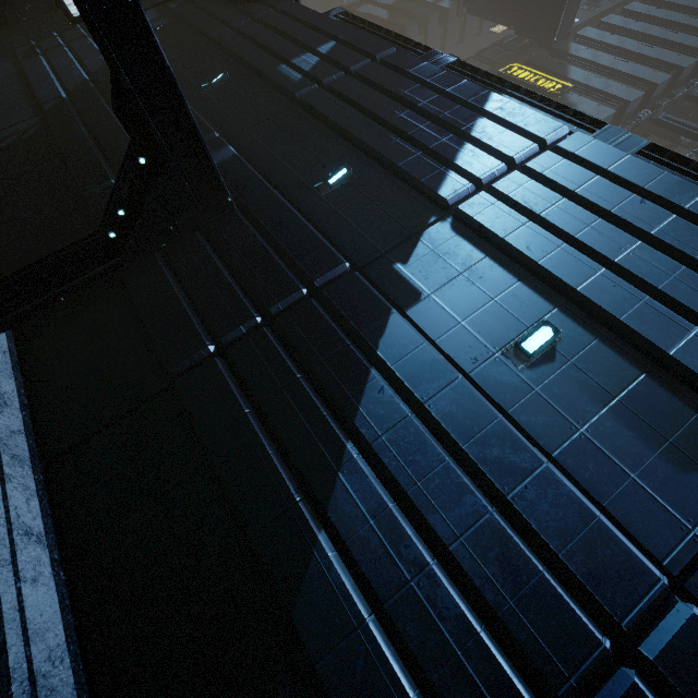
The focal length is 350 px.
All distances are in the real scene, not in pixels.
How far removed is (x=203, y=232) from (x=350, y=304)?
13.1 ft

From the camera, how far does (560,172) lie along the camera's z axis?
696cm

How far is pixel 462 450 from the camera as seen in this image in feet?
15.1

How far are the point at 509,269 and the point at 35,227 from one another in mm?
10635

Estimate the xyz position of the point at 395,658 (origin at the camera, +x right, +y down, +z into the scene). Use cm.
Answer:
(49, 327, 370)

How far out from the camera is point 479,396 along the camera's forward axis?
493cm

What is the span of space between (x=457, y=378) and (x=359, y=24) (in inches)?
557

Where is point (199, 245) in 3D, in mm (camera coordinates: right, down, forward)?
(-3033, -2084, 7059)

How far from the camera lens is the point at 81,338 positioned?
21.3 feet

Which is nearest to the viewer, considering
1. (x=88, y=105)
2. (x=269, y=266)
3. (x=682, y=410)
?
(x=682, y=410)

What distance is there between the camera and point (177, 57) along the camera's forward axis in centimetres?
1223

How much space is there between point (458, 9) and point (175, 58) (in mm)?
36272

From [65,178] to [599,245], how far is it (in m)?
12.5

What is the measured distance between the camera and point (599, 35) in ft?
92.7

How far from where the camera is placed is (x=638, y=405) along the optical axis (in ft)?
15.9

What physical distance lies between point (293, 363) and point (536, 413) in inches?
144

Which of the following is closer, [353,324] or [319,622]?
[319,622]

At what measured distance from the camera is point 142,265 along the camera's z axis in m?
6.96

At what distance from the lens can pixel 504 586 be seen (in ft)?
12.6

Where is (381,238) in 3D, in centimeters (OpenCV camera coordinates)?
(64, -219, 691)

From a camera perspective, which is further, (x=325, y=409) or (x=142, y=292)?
(x=142, y=292)

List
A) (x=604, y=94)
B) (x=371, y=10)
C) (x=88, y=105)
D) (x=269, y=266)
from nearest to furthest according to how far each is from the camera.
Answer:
1. (x=269, y=266)
2. (x=88, y=105)
3. (x=604, y=94)
4. (x=371, y=10)

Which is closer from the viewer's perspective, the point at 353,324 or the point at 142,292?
the point at 353,324
